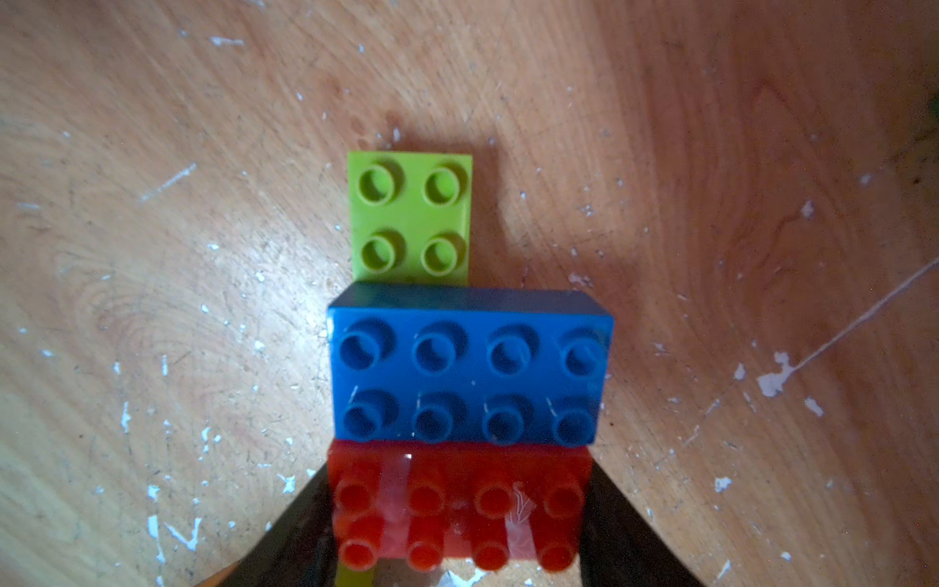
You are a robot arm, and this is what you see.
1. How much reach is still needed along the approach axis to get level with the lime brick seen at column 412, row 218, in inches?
~0.8 in
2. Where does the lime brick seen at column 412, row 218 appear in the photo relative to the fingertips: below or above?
above
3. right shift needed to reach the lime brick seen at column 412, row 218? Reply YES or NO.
NO
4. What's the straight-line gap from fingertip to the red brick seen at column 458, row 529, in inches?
~0.6 in
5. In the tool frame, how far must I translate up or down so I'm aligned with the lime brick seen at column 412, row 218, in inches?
up by 2.6 in
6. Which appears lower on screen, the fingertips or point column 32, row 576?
point column 32, row 576
